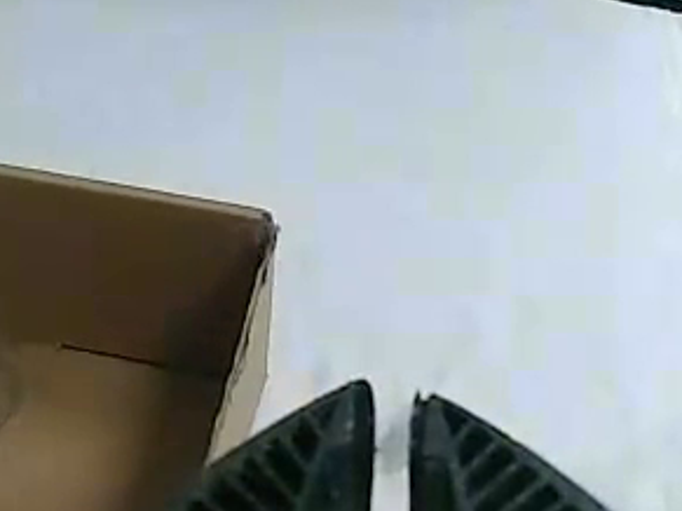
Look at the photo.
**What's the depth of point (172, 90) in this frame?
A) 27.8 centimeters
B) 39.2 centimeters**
B

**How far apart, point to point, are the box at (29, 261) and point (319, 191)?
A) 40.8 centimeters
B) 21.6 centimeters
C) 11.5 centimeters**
C

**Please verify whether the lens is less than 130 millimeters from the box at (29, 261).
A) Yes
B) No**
B

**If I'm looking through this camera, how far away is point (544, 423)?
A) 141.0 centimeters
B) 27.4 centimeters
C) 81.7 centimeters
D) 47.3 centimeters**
B

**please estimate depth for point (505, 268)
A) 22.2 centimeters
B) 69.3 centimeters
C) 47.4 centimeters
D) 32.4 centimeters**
D

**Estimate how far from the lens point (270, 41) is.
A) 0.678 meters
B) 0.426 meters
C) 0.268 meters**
B

